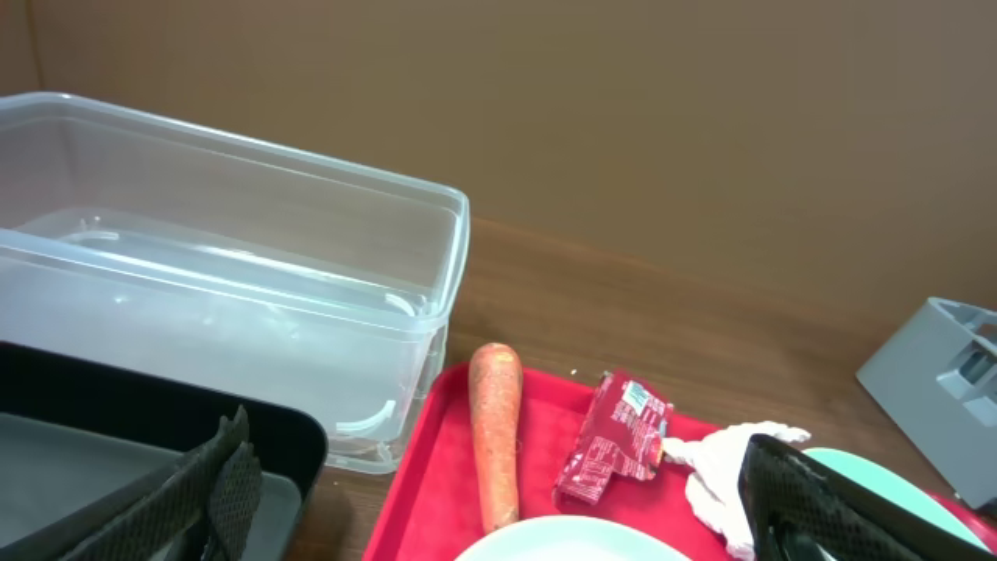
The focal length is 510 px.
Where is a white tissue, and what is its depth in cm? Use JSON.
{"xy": [711, 454], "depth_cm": 31.8}
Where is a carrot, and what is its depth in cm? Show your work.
Position in the image: (496, 368)
Endpoints: (472, 437), (514, 437)
Span in the image = 514 - 472 = 42 px
Real span ~ 2.5 cm
Distance = focal length * real span / span in the image = 510 * 2.5 / 42 = 30.4 cm
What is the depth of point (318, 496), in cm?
26.2
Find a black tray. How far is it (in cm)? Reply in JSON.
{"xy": [98, 421], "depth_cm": 25.5}
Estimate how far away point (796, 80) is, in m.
0.53
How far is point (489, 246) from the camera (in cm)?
56.6
